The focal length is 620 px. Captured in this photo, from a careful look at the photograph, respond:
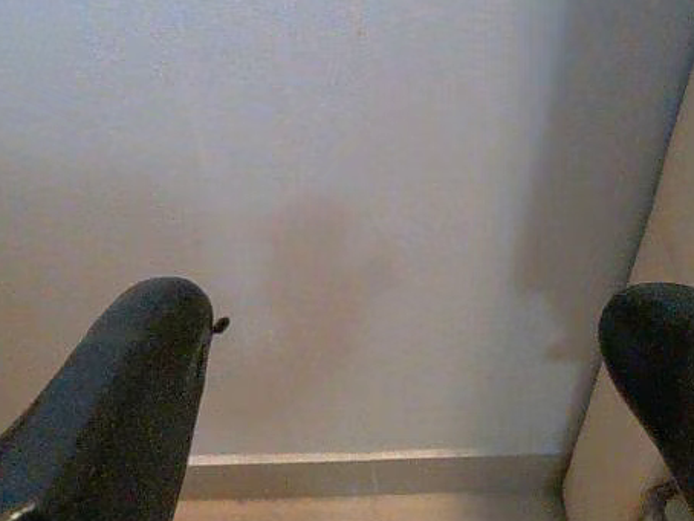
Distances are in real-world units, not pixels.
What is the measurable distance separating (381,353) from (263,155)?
0.865 ft

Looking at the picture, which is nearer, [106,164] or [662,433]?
[662,433]

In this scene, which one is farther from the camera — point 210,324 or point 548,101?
point 548,101

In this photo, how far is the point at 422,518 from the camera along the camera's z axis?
81.1 cm

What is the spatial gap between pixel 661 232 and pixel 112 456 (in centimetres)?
49.2

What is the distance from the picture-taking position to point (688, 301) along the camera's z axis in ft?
0.278

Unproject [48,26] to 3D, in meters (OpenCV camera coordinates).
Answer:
(-0.203, -0.159, 0.427)

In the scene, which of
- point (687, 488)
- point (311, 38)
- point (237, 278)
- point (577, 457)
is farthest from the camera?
point (577, 457)

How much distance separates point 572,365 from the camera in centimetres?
65.9

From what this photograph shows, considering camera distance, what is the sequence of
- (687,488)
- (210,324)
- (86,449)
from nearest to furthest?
(86,449) → (687,488) → (210,324)

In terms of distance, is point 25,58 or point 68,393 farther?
point 25,58

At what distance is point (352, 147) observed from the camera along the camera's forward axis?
0.483m

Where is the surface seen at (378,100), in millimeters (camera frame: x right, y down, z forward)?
(23, -118, 456)

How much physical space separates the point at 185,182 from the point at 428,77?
213 mm

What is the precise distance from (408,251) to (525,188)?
115 millimetres

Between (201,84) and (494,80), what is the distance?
0.695ft

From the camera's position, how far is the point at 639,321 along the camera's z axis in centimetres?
9.1

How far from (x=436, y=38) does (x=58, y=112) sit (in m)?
0.285

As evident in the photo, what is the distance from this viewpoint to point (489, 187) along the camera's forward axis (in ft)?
1.655

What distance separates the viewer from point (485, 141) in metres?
0.475

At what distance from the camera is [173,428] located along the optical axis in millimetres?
83

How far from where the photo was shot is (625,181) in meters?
0.493

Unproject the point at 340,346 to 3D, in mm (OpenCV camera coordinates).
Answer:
(-7, 88, 647)
